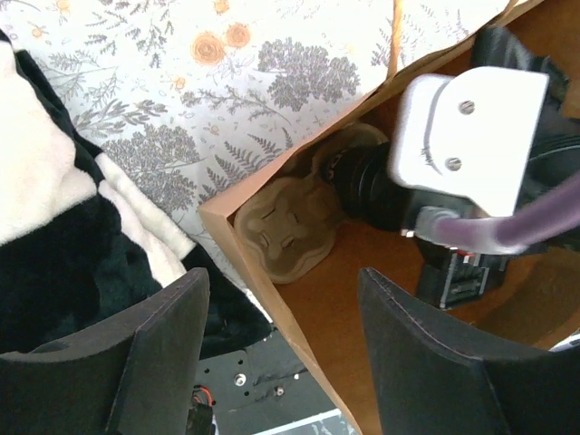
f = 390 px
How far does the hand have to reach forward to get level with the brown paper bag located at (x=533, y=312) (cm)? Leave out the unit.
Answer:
3
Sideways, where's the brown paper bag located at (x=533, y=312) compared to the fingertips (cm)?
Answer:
15 right
